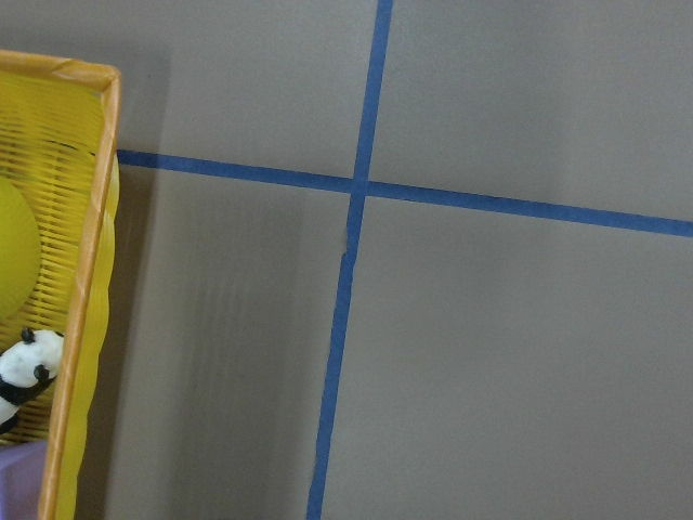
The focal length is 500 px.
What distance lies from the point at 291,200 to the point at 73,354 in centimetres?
16.2

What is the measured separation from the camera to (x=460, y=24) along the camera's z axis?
339 millimetres

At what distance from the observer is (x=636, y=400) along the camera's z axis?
0.333m

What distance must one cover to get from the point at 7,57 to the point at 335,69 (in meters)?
0.195

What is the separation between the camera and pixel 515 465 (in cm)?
33.7

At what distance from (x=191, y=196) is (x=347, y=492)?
0.754 feet

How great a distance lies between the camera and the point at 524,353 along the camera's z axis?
33.7cm

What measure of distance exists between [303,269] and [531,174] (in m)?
0.166

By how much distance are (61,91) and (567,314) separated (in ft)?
1.134

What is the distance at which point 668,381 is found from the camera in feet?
1.090

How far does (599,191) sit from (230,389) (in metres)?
0.284

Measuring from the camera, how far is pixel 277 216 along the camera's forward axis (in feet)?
1.131

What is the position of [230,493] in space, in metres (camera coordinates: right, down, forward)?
(-0.081, 0.162, 0.345)

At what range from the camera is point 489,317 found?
338 mm

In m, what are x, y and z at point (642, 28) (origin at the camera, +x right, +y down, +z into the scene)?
(0.197, -0.153, 0.333)

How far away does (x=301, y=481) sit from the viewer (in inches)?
13.53

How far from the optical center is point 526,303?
0.337 metres

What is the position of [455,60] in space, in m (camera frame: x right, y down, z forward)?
(0.073, -0.134, 0.339)
